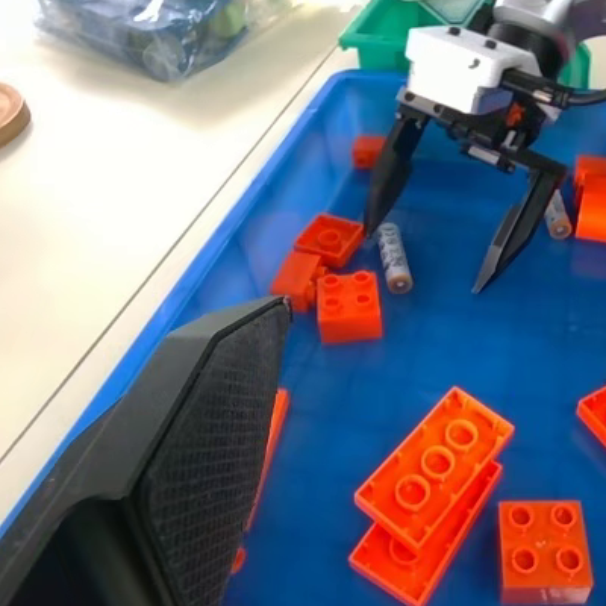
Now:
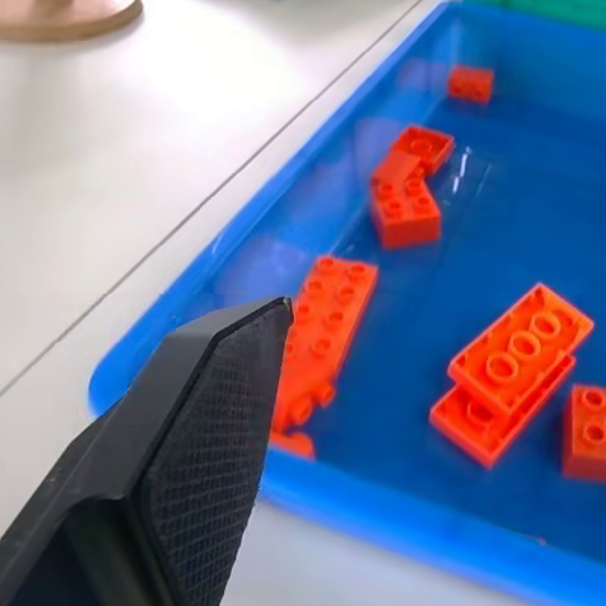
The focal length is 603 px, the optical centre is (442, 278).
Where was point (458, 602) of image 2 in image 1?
out of view
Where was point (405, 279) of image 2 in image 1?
[318, 395]
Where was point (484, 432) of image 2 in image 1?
[411, 571]
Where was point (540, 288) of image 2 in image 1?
[455, 391]
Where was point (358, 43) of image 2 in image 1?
[261, 120]
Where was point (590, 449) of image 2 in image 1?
[521, 578]
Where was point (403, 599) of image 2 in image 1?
out of view
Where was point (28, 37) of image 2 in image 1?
out of view
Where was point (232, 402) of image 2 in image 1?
on the gripper
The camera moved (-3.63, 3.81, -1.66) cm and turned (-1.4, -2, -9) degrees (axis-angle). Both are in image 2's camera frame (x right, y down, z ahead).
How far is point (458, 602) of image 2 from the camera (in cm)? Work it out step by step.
Same point in image 1: out of view, so can't triangulate
Estimated depth ≈ 20.0 cm
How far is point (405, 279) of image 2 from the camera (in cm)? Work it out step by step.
Same point in image 1: (318, 395)
Lens distortion: small
Corrected for the turn = (318, 395) rotated by (1.4, 2, 9) degrees = (325, 360)
Disparity in y = 360 - 279 = 81 px
Pixels from centre = 360 - 278 = 82 px
Depth = (focal length × move down - pixels from centre × move ahead) / disparity = (603 × 3.81 - 82 × (-1.66)) / 81 = (2297.43 - (-136.12)) / 81 = 2433.55 / 81 = 30.0 cm
